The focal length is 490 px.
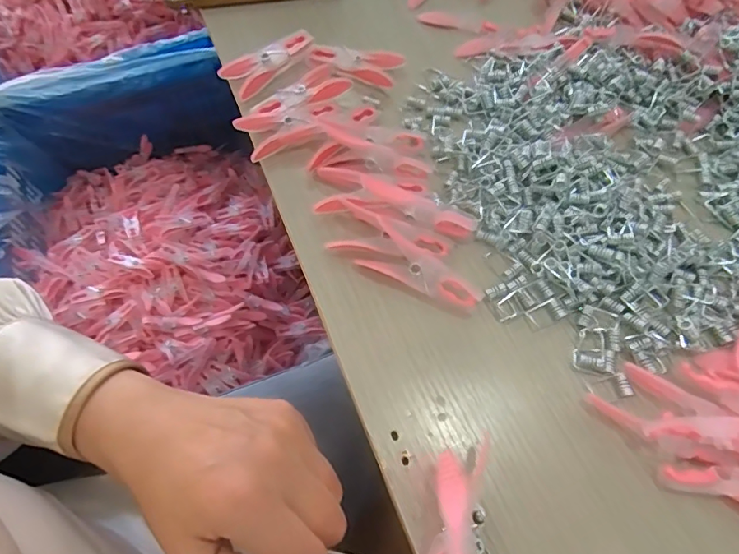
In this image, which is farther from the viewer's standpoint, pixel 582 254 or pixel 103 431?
pixel 582 254

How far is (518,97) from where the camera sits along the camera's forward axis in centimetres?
36.6

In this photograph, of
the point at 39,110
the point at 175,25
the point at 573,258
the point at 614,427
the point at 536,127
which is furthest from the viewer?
the point at 175,25

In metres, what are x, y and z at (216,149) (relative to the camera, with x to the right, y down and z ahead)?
(-0.327, -0.273, 1.036)

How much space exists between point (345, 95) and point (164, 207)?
560 millimetres

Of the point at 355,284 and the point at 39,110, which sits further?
the point at 39,110

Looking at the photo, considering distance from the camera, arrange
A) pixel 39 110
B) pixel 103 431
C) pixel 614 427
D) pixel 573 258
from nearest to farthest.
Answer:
pixel 103 431 → pixel 614 427 → pixel 573 258 → pixel 39 110

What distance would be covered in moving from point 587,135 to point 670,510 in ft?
0.79

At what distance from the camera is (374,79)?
0.39 m

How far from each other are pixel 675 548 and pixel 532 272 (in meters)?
0.16

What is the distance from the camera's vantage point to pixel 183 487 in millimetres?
220

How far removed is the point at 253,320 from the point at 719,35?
61.7 centimetres

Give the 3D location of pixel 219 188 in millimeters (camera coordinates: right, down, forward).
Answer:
(-269, -158, 870)

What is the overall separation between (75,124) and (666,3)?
3.001 feet

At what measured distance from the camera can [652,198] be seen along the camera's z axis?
1.103 ft

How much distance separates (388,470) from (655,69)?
1.179ft

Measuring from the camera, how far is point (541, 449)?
0.27 m

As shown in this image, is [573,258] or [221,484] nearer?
[221,484]

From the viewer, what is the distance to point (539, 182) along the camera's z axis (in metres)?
0.33

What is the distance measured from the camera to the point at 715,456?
0.26 metres

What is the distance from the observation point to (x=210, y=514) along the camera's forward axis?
208 mm

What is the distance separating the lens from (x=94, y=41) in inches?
36.10

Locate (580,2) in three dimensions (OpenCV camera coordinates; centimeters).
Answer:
(18.8, -24.5, 43.3)
